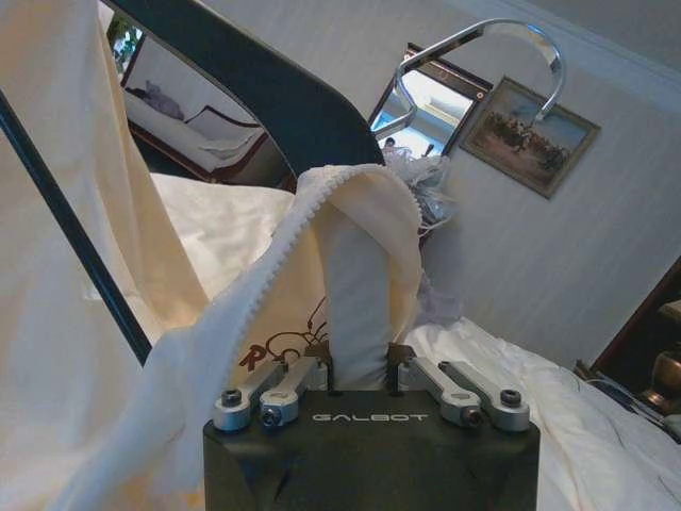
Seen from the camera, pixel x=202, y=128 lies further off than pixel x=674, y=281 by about 0.91m.
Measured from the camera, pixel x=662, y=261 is 3.02m away.
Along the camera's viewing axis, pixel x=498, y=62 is 3.20m out.
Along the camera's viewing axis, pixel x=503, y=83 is 3.19m out.
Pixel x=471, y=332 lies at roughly 1.37m from the camera.
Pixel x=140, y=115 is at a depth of 3.23m.
